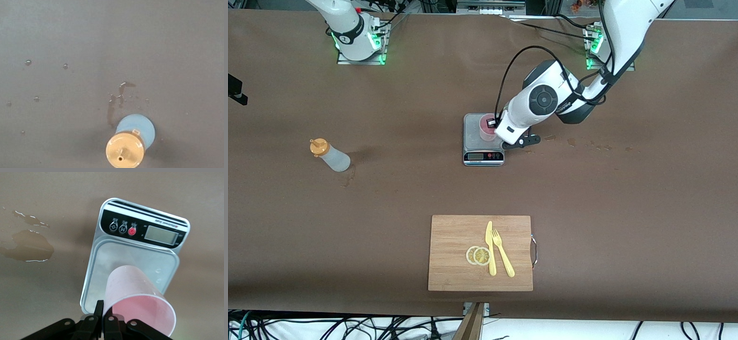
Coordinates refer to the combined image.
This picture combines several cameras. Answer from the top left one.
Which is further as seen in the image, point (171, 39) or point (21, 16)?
point (21, 16)

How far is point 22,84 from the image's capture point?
626 millimetres

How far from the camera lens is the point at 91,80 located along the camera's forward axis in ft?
1.979

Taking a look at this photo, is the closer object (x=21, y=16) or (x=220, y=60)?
(x=220, y=60)

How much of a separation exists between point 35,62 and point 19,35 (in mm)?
55

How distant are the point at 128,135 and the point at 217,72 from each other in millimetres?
231

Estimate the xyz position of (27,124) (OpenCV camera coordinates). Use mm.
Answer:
(-158, 78, 626)

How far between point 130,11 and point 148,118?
0.194m

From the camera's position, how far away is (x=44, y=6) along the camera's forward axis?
615 millimetres

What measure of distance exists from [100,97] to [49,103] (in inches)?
3.79

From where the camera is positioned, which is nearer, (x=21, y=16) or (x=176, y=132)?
(x=176, y=132)

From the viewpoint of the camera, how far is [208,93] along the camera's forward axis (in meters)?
0.566

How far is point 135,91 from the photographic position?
1.934 feet

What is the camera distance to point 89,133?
0.606 meters

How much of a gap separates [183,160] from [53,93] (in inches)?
10.74

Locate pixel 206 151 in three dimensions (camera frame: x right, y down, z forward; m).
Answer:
(0.174, 0.125, 0.568)

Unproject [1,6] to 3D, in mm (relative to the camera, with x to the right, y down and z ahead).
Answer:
(-197, -137, 629)

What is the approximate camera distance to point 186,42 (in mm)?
572

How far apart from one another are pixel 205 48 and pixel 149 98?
133 millimetres

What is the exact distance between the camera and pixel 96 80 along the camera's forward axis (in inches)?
23.68

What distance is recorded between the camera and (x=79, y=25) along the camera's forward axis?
0.605 metres
